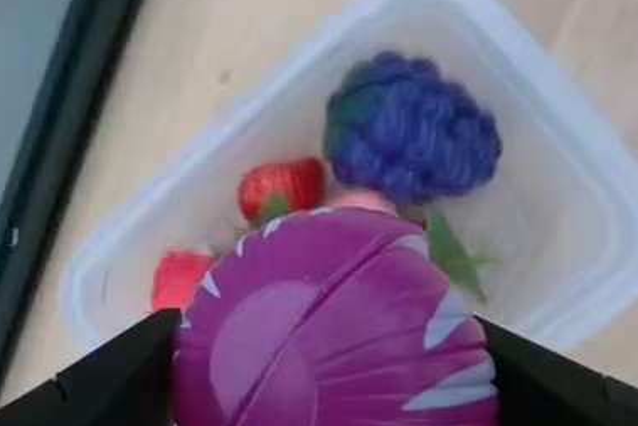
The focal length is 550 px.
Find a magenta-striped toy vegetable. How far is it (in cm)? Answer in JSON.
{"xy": [332, 376], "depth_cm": 7.5}
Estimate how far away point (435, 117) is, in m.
0.166
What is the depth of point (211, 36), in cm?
22.1
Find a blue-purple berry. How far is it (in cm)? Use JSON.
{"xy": [413, 125], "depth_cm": 16.6}
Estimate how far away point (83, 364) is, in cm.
7.9
